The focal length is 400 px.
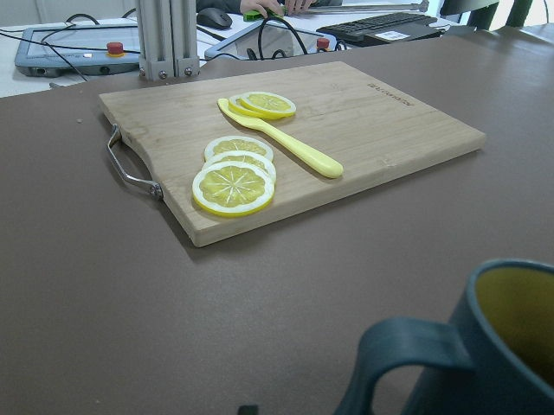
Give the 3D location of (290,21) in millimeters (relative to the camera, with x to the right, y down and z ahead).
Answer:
(38, -556, 1184)

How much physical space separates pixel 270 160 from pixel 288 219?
0.055 metres

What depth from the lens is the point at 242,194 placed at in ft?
0.931

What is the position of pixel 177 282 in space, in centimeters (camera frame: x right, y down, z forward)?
(-6.1, 4.5, 24.8)

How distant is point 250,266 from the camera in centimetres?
26.3

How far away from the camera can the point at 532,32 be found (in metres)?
0.912

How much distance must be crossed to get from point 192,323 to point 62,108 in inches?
12.20

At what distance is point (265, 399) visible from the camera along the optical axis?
19.5 cm

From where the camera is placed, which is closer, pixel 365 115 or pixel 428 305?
pixel 428 305

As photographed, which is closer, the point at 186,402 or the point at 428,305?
the point at 186,402

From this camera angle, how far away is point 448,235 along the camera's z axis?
1.007 feet

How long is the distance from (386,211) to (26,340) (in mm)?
256

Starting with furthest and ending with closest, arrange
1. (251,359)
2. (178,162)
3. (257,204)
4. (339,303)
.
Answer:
1. (178,162)
2. (257,204)
3. (339,303)
4. (251,359)

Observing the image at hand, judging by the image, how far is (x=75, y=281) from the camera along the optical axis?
242mm

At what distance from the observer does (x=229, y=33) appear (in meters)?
1.046

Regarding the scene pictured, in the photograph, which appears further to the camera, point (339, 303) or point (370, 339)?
point (339, 303)

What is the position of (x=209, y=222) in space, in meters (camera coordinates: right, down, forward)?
(-0.046, 0.008, 0.268)

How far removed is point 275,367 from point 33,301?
0.467 ft

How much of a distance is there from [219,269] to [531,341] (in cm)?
17.3

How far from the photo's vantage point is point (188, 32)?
1.550 feet

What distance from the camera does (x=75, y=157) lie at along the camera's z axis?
347 millimetres

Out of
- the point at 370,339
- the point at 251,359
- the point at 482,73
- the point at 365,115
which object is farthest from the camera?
the point at 482,73

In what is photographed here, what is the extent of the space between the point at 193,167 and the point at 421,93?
360 millimetres
